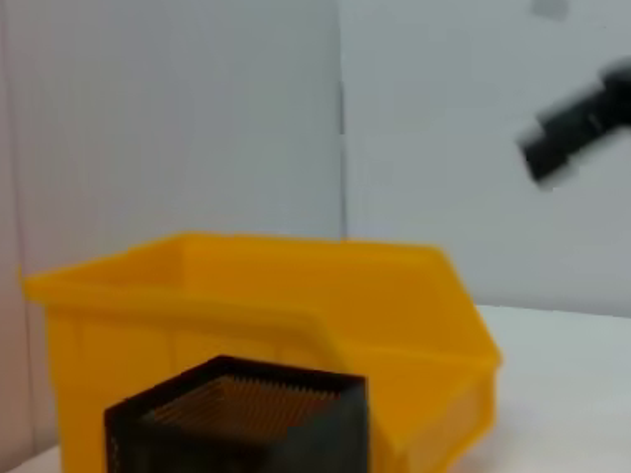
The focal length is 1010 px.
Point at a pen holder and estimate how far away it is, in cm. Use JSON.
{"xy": [238, 462], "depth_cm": 33.2}
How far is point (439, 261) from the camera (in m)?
0.56
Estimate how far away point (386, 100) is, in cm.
94.2
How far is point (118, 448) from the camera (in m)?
0.36
